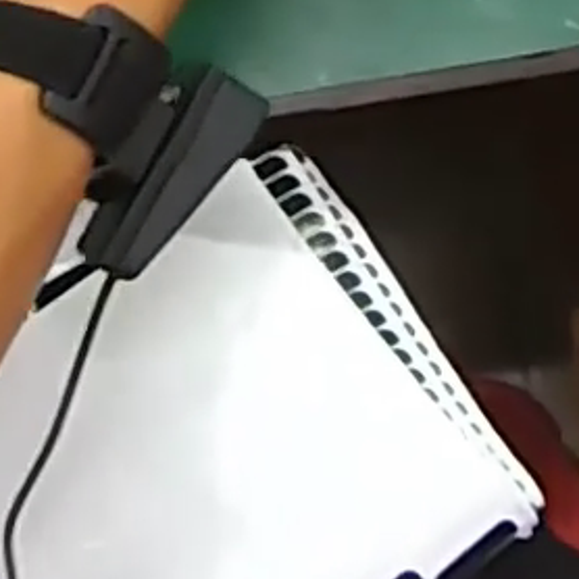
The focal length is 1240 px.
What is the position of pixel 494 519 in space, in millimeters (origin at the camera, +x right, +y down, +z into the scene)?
(74, 82, 456)

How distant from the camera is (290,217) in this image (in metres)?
0.478

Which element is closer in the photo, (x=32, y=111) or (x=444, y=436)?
(x=32, y=111)

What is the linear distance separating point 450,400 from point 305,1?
16.0 cm

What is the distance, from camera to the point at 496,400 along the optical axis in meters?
1.080

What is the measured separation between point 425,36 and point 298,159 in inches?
3.16

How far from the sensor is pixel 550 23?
1.425ft

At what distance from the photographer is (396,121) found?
1197mm

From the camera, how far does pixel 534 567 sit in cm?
49.1

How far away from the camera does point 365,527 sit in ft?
1.486

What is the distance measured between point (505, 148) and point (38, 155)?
3.002 feet

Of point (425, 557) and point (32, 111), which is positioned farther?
point (425, 557)

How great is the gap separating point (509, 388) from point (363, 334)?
693 mm

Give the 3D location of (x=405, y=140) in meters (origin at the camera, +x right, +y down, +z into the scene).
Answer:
(0.112, -0.145, 1.202)

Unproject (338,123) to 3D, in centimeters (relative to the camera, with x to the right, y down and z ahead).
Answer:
(4.7, -16.1, 119.8)

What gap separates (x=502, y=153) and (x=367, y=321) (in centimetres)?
75.3

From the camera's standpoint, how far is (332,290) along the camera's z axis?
18.49 inches

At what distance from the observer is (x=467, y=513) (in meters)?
0.455

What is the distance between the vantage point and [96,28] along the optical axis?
1.053 feet

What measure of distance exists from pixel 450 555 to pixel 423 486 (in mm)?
26
